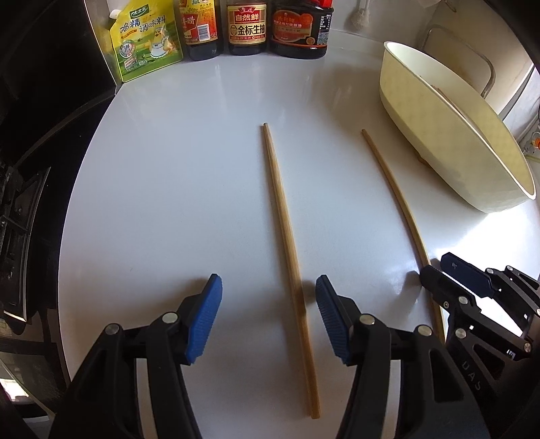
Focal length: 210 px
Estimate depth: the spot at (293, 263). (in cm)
Roughly 12.9 cm
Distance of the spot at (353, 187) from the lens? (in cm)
Roughly 15.6 cm
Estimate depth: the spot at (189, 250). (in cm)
Roughly 13.4 cm
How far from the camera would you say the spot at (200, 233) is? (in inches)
Roughly 5.5 in
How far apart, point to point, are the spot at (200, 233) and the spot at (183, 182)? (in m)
Roughly 0.048 m
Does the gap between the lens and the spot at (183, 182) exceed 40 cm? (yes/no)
No
